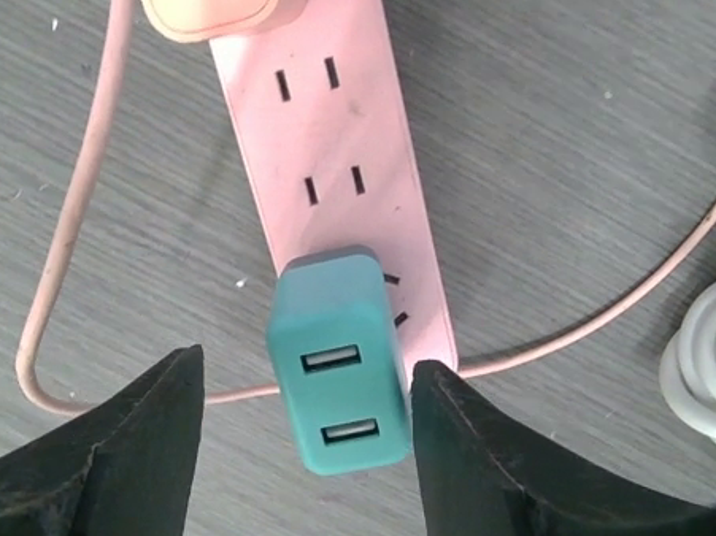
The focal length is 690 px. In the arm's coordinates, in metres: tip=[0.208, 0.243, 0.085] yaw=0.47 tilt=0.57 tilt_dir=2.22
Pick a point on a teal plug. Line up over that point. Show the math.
Teal plug: pixel (332, 327)
Where the gripper would land: (305, 368)
Error right in the picture ≈ 0.006 m
Error up in the picture ≈ 0.009 m
Picture right, in the arm's axes = (cos(yaw), sin(yaw)) = (cos(0.47), sin(0.47)) = (0.892, 0.453)
Picture up, in the arm's axes = (-sin(yaw), cos(yaw)) = (-0.453, 0.892)
Move = error right * picture right + error up * picture up = 0.006 * (0.892, 0.453) + 0.009 * (-0.453, 0.892) = (0.001, 0.011) m
Target = tip + move = (0.208, 0.243) + (0.001, 0.011) = (0.209, 0.254) m
Distance to move = sqrt(0.001^2 + 0.011^2) = 0.011 m
Lined up before moving (within 0.02 m)? 0.011 < 0.02, so yes
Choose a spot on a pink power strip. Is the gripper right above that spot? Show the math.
Pink power strip: pixel (308, 75)
Where the gripper would land: (305, 368)
Error right in the picture ≈ -0.005 m
Error up in the picture ≈ 0.060 m
Picture right, in the arm's axes = (cos(yaw), sin(yaw)) = (cos(0.47), sin(0.47)) = (0.892, 0.453)
Picture up, in the arm's axes = (-sin(yaw), cos(yaw)) = (-0.453, 0.892)
Move = error right * picture right + error up * picture up = -0.005 * (0.892, 0.453) + 0.060 * (-0.453, 0.892) = (-0.032, 0.051) m
Target = tip + move = (0.208, 0.243) + (-0.032, 0.051) = (0.176, 0.294) m
Distance to move = sqrt((-0.032)^2 + 0.051^2) = 0.060 m
Lined up (within 0.02 m)? 0.060 >= 0.02, so no
